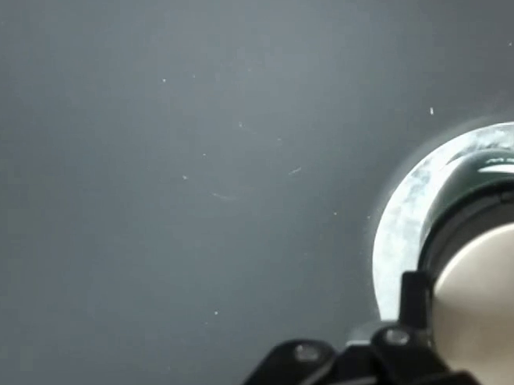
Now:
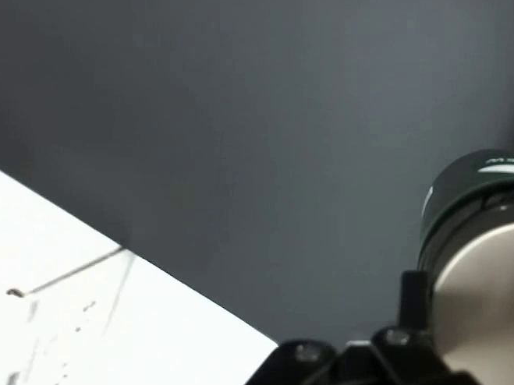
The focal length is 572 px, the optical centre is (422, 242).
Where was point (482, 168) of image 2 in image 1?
moved
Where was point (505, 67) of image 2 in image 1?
[57, 35]
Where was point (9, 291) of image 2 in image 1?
out of view
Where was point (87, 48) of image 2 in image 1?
out of view
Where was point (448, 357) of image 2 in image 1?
moved
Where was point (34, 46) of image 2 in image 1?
out of view
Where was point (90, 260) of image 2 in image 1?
out of view
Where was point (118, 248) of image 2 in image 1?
out of view
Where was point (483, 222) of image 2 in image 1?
moved
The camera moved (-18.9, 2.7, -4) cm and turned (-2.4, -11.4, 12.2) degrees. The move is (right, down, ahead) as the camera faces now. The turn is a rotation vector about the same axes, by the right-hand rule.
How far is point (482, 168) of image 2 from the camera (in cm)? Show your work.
Same point in image 1: it moved, so can't triangulate
Depth by eye ≈ 22.1 cm
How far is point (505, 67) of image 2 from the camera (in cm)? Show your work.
Same point in image 1: (57, 35)
Lens distortion: small
With the camera's turn undone = (57, 35) rotated by (2.4, 11.4, -12.2) degrees = (164, 94)
Parallax in x = 164 - 505 = -341 px
Pixels from centre = 164 - 422 = -258 px
Depth = (focal length · move right - pixels from centre · move ahead) / parallax = (572 · (-18.9) - (-258) · (-4)) / (-341) = (-10810.8 - 1032) / (-341) = -11842.8 / (-341) = 34.7 cm
